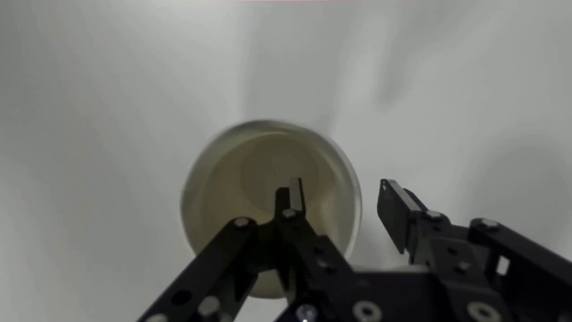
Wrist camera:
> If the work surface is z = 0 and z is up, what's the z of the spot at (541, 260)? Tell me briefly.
Measured up from the work surface, the spot at (541, 260) is at 11.9 cm.
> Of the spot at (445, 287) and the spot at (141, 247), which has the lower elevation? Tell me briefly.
The one that's lower is the spot at (141, 247).
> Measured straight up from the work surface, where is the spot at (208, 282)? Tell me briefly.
The spot at (208, 282) is 13.3 cm above the work surface.
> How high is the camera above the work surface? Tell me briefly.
The lens's height over the work surface is 21.5 cm.
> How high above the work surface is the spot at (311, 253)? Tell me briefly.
The spot at (311, 253) is 12.6 cm above the work surface.
